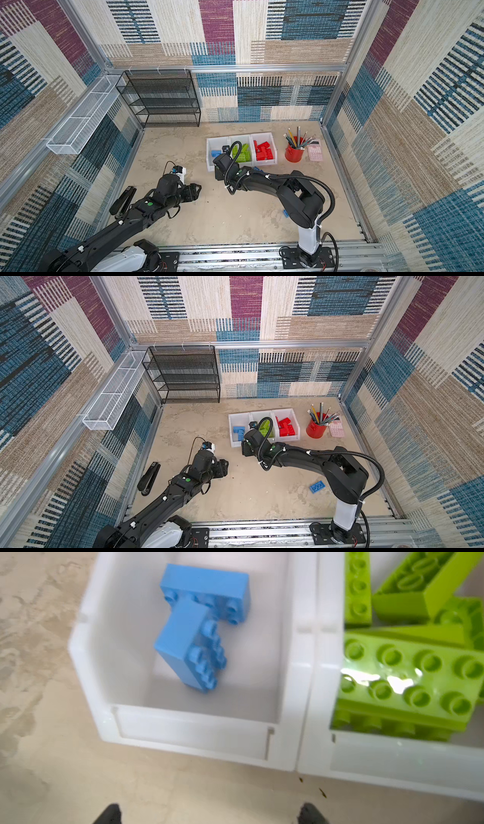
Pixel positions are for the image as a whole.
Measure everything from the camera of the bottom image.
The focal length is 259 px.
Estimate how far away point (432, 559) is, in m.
0.162
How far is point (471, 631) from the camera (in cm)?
16.1
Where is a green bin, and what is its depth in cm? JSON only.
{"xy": [442, 767], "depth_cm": 11.8}
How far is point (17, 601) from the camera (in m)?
0.262
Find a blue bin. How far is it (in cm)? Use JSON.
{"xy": [191, 732], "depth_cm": 14.7}
